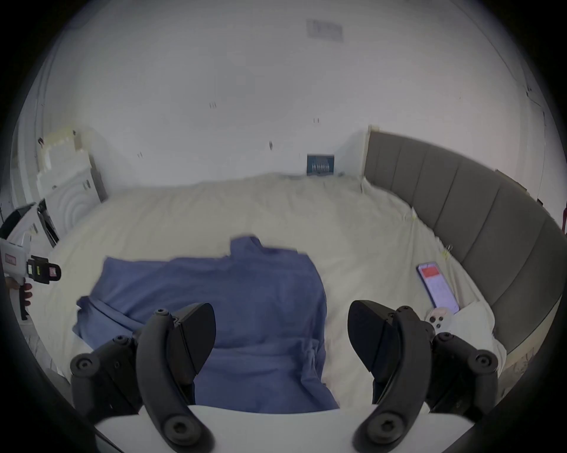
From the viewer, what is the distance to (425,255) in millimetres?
360

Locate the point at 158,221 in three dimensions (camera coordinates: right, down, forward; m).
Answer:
(-0.512, -0.024, 0.560)

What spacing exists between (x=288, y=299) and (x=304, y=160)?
35.00 inches

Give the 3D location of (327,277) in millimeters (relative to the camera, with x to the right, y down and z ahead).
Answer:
(97, 111, 351)

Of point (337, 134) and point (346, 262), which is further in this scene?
point (337, 134)

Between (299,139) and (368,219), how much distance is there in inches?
26.33

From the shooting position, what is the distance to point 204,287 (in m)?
0.33

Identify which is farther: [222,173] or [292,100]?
[222,173]

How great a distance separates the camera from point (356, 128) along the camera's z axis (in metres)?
0.87

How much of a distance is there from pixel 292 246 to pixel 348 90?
98.3 cm

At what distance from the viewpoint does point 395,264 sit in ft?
1.16

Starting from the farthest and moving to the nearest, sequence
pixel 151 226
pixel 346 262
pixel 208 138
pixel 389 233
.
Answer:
pixel 208 138
pixel 151 226
pixel 389 233
pixel 346 262

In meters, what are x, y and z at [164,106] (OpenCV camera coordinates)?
(-0.763, -0.772, 0.707)

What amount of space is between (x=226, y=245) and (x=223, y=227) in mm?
93

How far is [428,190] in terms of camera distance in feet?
1.40

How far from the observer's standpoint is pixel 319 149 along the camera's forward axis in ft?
3.13

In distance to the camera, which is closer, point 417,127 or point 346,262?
point 346,262

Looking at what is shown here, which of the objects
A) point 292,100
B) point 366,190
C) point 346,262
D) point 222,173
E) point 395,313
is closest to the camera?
point 395,313

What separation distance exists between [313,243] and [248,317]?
0.25m

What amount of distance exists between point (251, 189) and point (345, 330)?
69.6cm

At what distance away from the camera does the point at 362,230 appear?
1.554 ft

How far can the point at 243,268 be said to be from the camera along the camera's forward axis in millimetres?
356

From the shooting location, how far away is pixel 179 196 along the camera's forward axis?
0.76 m
